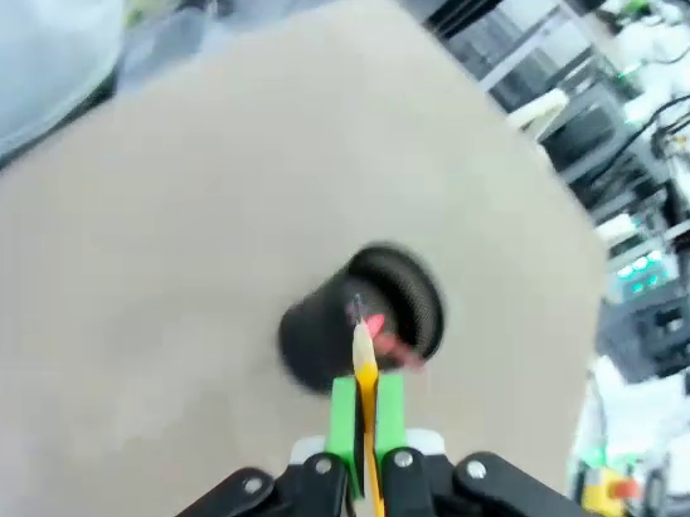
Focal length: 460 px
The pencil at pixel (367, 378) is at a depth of 14.3 centimeters.
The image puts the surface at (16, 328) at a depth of 24.6 centimeters.
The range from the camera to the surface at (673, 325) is 239.6 centimeters.
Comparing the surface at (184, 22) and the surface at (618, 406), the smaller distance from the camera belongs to the surface at (618, 406).
